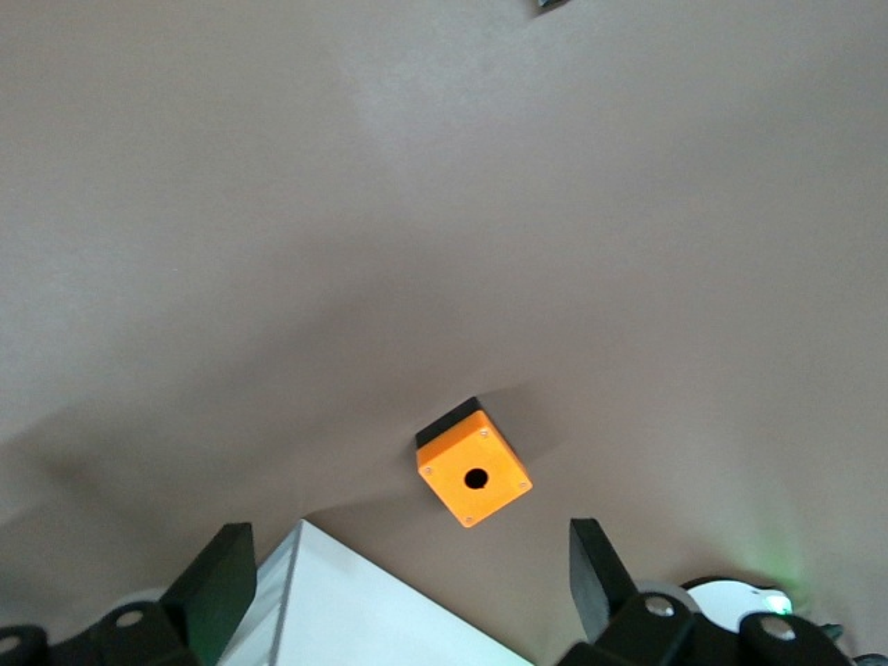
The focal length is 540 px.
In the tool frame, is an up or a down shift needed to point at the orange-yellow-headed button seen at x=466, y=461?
Down.
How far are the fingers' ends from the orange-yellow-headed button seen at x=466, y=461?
30.5 cm.
